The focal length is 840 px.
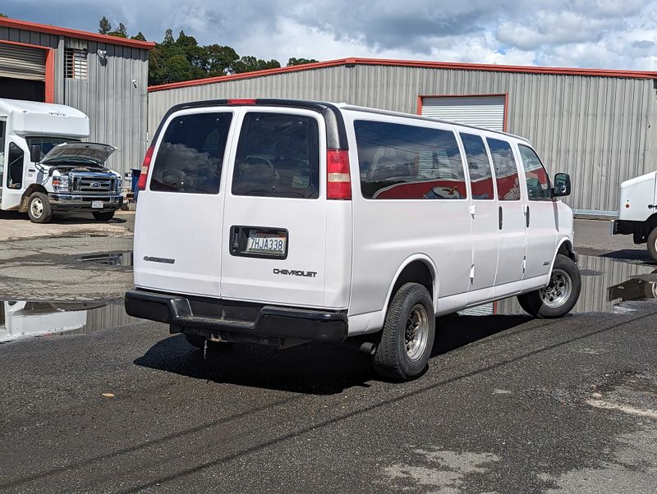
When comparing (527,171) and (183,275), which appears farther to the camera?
(527,171)

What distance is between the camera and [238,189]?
629cm

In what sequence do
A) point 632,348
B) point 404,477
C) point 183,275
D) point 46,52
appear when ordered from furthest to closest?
1. point 46,52
2. point 632,348
3. point 183,275
4. point 404,477

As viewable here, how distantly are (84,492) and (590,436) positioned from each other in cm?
316

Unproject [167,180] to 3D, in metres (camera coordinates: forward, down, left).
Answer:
(6.66, -0.52, 1.28)

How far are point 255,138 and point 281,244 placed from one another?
847 mm

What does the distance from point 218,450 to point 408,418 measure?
1.40m

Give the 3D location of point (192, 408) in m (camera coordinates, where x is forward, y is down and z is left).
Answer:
(5.93, 1.14, 0.96)

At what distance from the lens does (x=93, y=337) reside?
828 cm

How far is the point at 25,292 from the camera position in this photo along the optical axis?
1097cm

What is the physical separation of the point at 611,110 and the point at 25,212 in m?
19.1

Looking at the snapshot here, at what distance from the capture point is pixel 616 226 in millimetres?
16719

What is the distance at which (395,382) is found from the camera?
267 inches

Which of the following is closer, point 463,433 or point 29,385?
point 463,433

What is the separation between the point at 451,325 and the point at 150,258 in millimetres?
3989

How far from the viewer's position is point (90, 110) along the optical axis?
28031 mm

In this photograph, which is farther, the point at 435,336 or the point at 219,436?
the point at 435,336

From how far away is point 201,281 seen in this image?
6414 millimetres

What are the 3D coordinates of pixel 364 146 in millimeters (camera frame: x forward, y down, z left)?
(6359, -760, -270)

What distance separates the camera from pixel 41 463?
189 inches

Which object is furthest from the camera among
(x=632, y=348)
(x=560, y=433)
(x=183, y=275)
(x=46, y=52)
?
(x=46, y=52)

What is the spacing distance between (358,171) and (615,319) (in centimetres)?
517

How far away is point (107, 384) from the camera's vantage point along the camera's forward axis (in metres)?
6.53
